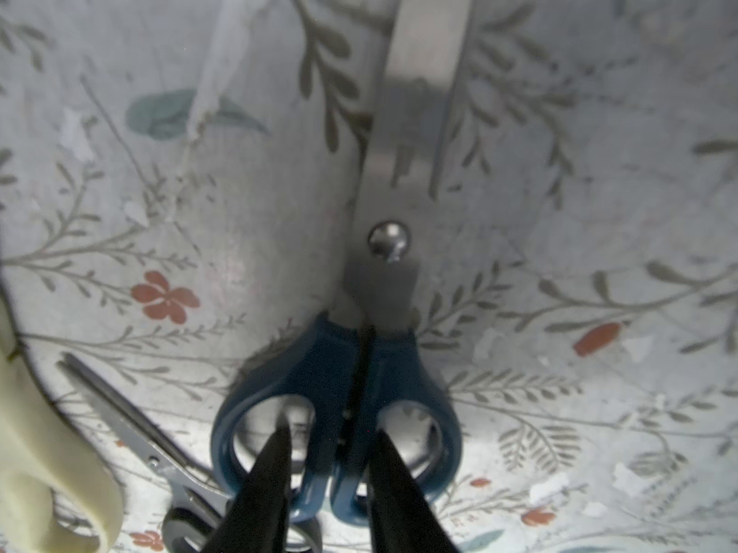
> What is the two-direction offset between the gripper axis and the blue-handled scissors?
0.01 metres right and 0.03 metres up
